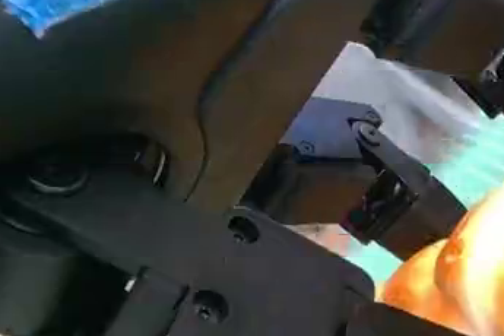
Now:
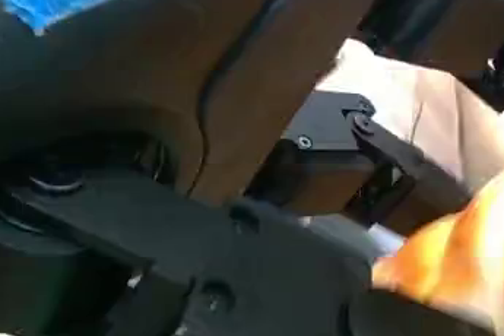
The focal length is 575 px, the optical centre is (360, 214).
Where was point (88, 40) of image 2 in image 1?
on the gripper
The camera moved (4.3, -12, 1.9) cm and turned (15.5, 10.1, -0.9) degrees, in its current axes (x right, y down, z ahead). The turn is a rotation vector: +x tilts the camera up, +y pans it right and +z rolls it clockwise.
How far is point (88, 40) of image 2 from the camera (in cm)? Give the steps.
Same point in image 1: it moves with the camera, so can't triangulate
Estimated depth: about 5.5 cm
